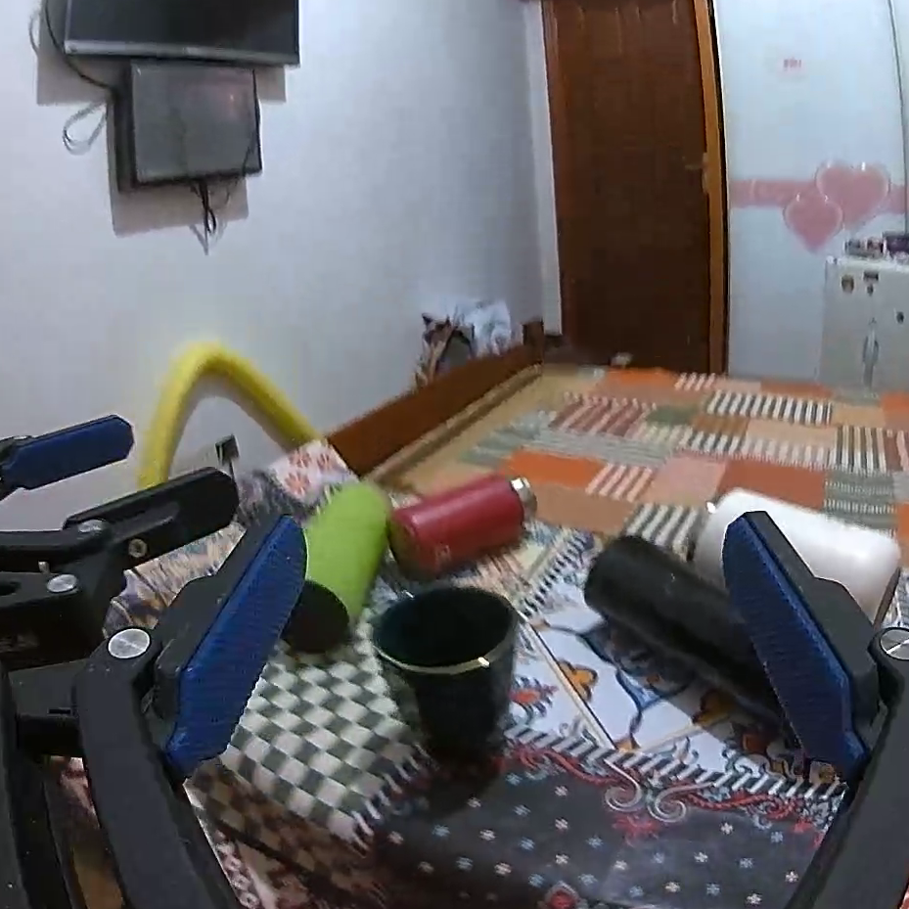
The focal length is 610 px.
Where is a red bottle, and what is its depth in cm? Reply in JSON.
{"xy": [438, 534], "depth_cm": 46.2}
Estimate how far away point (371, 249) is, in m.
1.981
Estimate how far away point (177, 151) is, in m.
1.188
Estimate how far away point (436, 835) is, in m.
0.230
